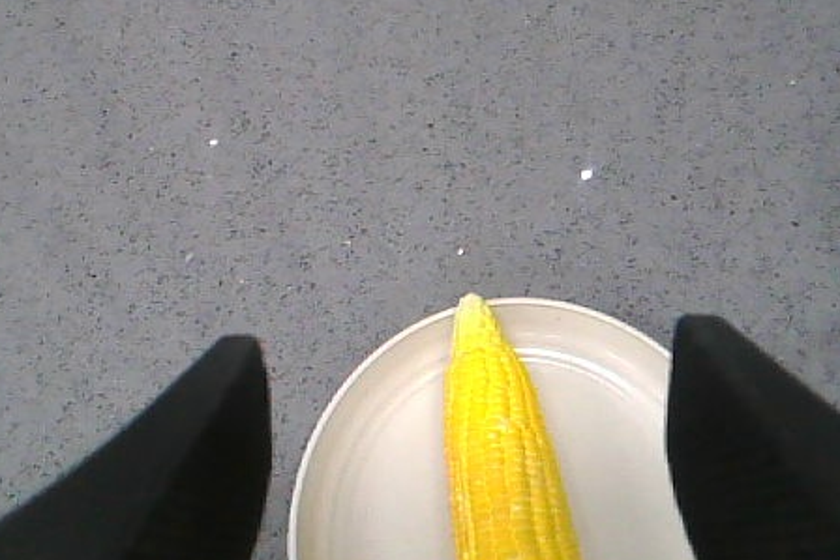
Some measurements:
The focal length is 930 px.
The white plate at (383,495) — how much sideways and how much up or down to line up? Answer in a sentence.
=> The alignment correction needed for the white plate at (383,495) in the gripper's own frame is 33 millimetres to the left and 218 millimetres down.
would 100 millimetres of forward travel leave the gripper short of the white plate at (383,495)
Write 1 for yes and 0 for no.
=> 1
